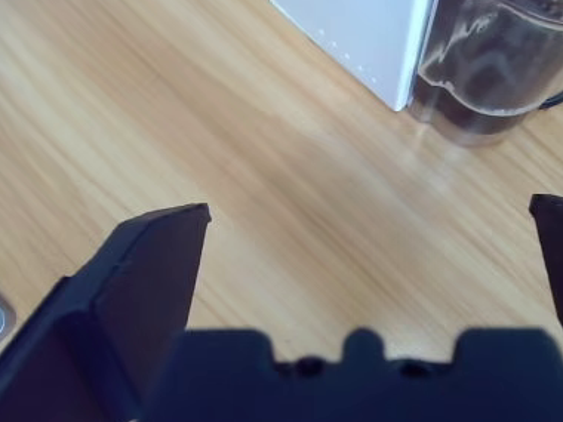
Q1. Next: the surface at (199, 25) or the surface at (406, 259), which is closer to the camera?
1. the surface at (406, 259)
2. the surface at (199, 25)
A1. 1.

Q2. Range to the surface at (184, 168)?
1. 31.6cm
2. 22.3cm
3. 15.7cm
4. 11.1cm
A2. 1.

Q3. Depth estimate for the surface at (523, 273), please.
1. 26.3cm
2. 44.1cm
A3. 1.

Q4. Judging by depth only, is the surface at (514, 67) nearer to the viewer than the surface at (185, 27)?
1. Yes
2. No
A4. 1.

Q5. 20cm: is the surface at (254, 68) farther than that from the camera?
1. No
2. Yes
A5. 2.

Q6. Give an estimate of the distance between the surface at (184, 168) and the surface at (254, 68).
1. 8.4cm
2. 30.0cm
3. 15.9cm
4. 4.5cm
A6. 1.

